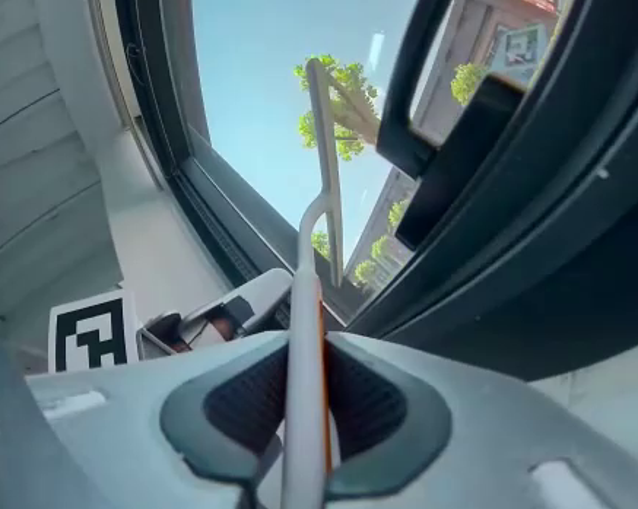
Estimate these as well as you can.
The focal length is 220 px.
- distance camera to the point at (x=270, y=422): 88 millimetres
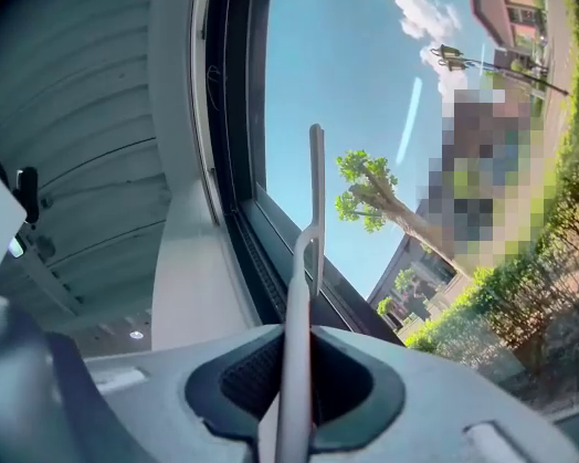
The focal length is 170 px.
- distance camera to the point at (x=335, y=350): 70 millimetres
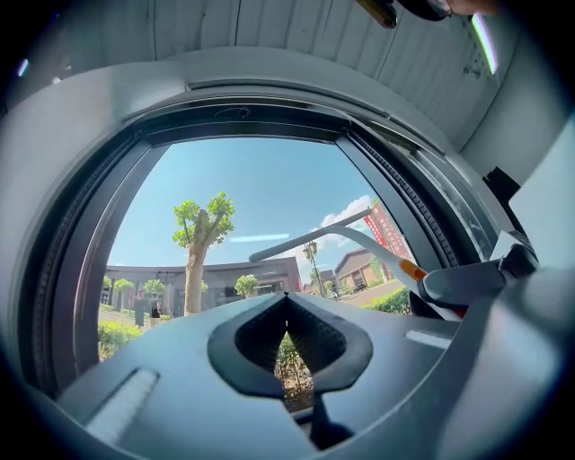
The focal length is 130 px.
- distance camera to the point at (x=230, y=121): 338 millimetres
